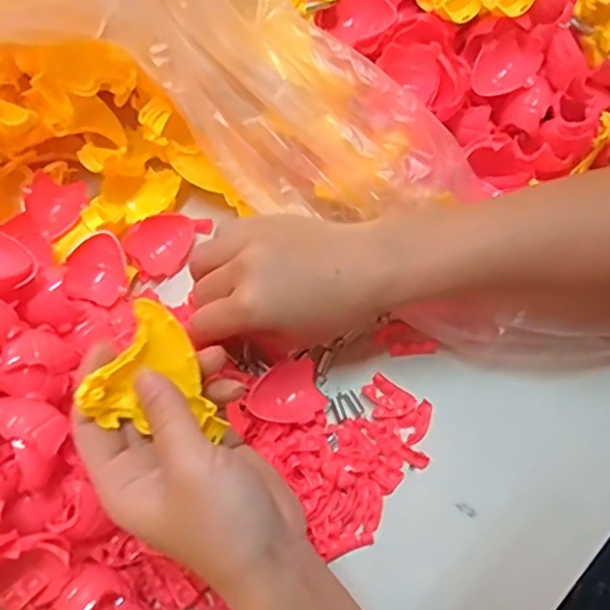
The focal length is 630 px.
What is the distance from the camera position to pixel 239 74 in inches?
15.03

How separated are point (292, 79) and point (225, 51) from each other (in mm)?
42

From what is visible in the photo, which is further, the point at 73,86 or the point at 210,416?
the point at 73,86

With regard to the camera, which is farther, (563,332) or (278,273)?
(563,332)

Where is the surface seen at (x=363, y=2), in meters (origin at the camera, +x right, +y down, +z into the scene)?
(0.039, -0.200, 0.423)

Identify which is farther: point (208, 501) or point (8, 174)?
point (8, 174)

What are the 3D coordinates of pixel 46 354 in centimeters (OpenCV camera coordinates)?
(-13.7, 2.7, 34.7)

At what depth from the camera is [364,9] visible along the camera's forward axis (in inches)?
16.62

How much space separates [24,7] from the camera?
34.4 centimetres

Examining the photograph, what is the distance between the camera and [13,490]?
33.4 centimetres

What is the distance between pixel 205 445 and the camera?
11.00 inches

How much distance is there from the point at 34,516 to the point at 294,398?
6.11 inches

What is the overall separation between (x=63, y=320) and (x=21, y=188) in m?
0.110

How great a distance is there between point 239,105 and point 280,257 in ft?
0.356

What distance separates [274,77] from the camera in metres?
0.376

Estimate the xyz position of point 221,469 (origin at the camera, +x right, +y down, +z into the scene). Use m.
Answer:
(-0.035, 0.071, 0.274)

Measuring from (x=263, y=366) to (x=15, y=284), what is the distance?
15.0 centimetres

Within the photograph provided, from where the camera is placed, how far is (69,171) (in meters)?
0.448

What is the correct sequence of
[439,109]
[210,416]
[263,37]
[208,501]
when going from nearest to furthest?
[208,501], [210,416], [263,37], [439,109]

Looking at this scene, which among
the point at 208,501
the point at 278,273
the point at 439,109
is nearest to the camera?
the point at 208,501

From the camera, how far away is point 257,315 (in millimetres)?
333

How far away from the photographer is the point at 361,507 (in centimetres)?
37.6

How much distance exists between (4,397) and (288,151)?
0.210m
